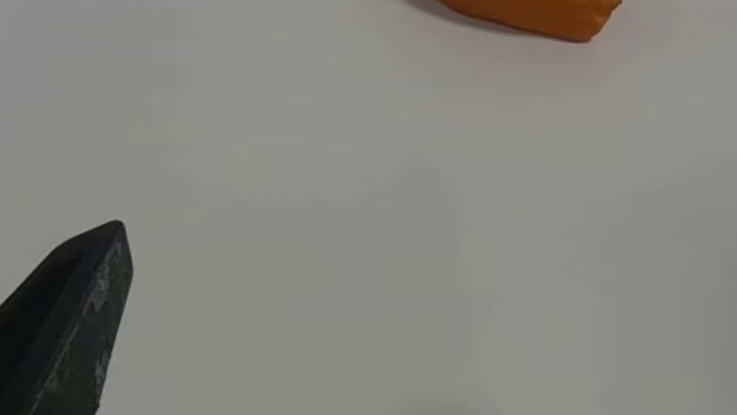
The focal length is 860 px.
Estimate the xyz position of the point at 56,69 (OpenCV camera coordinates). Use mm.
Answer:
(-114, -50, 314)

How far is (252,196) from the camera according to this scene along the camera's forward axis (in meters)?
0.261

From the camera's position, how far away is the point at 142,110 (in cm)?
29.6

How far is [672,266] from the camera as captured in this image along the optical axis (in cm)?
23.4

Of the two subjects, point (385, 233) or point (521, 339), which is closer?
point (521, 339)

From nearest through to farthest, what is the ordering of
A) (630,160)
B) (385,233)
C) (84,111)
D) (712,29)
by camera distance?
1. (385,233)
2. (630,160)
3. (84,111)
4. (712,29)

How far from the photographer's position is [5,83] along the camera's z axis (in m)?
0.308

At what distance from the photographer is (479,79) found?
303 mm

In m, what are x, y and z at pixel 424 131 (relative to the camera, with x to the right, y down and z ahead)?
(0.018, -0.024, 0.282)

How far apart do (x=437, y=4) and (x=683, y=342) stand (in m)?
0.178

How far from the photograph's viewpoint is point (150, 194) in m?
0.264

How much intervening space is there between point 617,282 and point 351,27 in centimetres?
15.3

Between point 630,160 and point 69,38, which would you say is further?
point 69,38

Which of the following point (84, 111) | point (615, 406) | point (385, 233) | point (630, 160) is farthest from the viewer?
point (84, 111)

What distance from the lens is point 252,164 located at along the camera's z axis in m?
0.273

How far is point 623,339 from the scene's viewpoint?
0.712 ft

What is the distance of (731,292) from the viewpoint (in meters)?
0.227

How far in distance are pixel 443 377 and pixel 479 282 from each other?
34 mm

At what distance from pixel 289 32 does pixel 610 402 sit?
192 millimetres

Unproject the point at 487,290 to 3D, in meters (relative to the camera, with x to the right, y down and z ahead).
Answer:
(0.032, 0.023, 0.231)

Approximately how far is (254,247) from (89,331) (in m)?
0.141

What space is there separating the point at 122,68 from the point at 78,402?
0.766ft

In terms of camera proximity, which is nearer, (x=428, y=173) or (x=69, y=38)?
(x=428, y=173)
